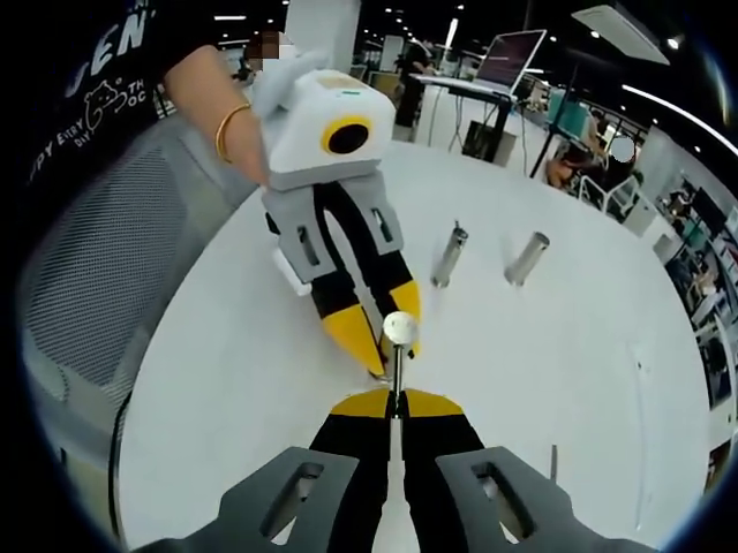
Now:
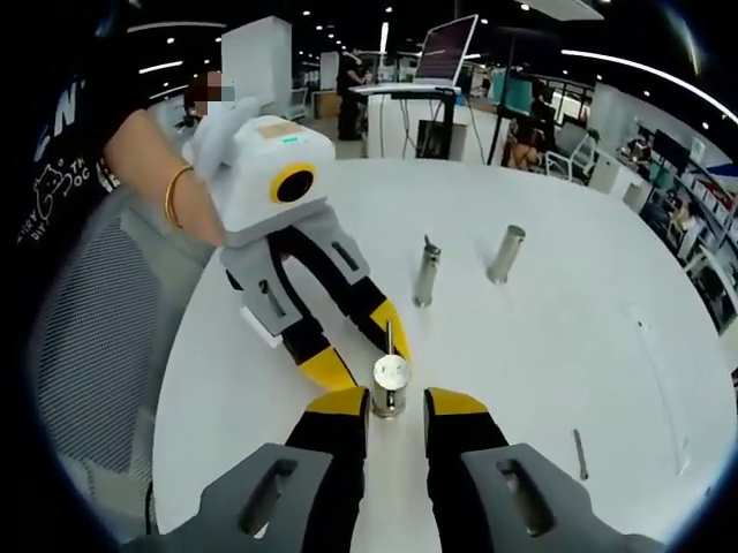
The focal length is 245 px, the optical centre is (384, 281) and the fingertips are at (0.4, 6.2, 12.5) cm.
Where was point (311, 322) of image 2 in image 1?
[345, 275]
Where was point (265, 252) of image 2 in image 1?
[309, 200]
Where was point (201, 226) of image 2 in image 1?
[248, 163]
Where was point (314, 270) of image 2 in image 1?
[348, 232]
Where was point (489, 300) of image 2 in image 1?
[501, 298]
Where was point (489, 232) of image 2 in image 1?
[516, 236]
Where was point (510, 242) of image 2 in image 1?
[533, 248]
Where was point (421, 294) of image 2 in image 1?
[440, 274]
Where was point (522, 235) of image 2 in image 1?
[546, 244]
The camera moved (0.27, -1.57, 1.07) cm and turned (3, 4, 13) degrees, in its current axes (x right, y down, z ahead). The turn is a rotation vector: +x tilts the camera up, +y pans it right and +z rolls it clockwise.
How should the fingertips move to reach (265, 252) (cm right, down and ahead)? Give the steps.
Same point in image 1: (309, 200)
Lens distortion: too large to triangulate
Depth by eye ≈ 13.7 cm
Right of the camera ≈ -7.3 cm
Down from the camera ≈ -1.8 cm
Offset = (right, down, depth) − fingertips = (-7.3, -1.8, 13.7) − (0.4, 6.2, 12.5) = (-7.7, -8.0, 1.2) cm
Between the fingers? no
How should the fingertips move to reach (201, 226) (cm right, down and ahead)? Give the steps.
Same point in image 1: (248, 163)
Lens distortion: too large to triangulate
Depth by eye ≈ 13.6 cm
Right of the camera ≈ -13.1 cm
Down from the camera ≈ -4.0 cm
Offset = (right, down, depth) − fingertips = (-13.1, -4.0, 13.6) − (0.4, 6.2, 12.5) = (-13.5, -10.2, 1.1) cm
Between the fingers? no
